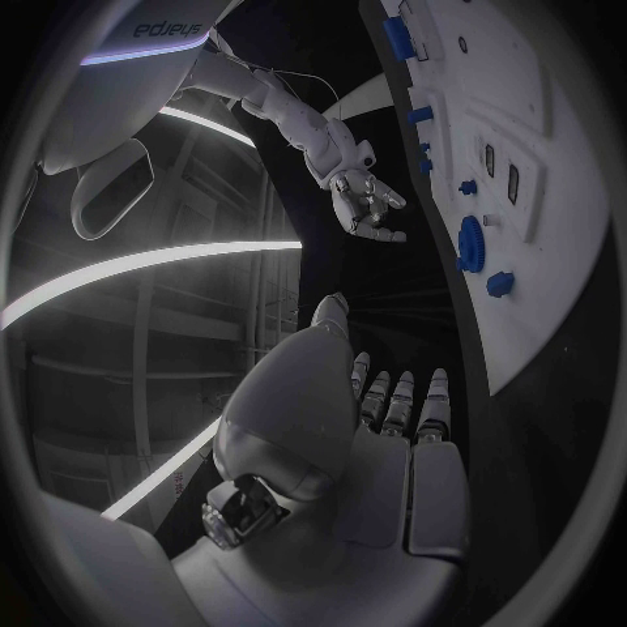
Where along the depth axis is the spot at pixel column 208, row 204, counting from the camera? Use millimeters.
Approx. 2084 millimeters
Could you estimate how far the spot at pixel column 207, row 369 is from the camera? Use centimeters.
Approx. 213.4 centimeters
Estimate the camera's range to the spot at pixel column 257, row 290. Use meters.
Approx. 2.217 meters
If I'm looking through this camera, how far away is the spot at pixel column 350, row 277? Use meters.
Approx. 1.304 meters
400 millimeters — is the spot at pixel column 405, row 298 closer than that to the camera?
No
